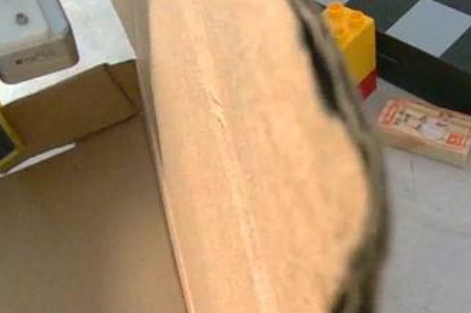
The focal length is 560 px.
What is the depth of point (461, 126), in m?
0.335
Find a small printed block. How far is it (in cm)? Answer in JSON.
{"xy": [443, 135], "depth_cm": 33.5}
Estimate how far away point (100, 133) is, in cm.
38.0
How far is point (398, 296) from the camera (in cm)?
30.3
